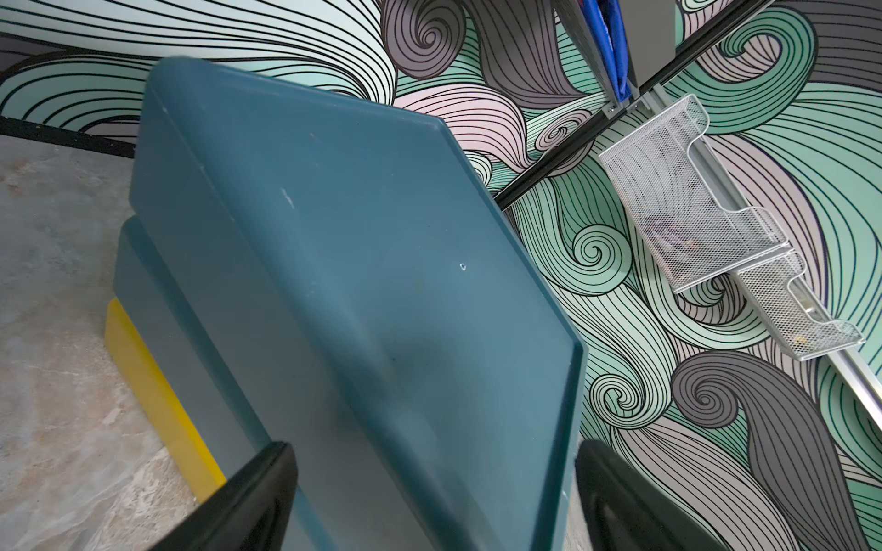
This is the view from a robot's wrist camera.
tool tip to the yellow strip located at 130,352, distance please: 23.0 cm
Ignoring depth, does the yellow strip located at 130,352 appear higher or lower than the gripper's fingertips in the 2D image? higher
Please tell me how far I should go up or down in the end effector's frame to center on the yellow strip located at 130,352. down by 4.5 cm
